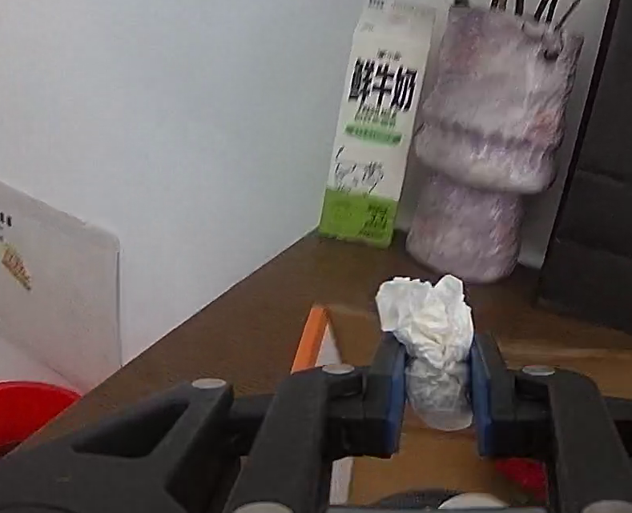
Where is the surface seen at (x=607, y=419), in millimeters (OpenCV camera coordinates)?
(42, 25, 79)

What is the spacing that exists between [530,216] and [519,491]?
33.3 centimetres

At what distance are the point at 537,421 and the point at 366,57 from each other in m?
0.477

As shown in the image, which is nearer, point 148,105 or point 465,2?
point 465,2

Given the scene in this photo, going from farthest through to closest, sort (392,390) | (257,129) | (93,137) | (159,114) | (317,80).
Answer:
(93,137) → (159,114) → (257,129) → (317,80) → (392,390)

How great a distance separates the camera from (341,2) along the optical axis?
614 mm

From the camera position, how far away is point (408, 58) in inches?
20.26

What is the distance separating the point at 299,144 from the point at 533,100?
0.305m

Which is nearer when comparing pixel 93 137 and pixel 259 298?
pixel 259 298

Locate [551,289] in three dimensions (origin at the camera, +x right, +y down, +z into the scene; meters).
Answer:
(0.206, 0.032, 0.500)

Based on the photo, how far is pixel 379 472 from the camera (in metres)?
0.294

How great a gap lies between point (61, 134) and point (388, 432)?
89.2 cm

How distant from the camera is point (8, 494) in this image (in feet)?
0.211

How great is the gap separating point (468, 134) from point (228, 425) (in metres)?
0.431

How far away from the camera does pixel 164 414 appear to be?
0.302ft

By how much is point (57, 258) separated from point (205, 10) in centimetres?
49.4

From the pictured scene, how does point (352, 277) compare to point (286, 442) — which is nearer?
point (286, 442)

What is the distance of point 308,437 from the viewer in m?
0.082

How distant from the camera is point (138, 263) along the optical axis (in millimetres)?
863

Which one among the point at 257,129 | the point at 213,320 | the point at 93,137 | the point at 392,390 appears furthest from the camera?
the point at 93,137

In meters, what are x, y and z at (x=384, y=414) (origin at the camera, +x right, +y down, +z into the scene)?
(0.011, 0.026, 0.097)

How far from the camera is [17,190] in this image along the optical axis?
94.4 cm

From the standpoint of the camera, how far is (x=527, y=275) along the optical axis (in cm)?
56.1
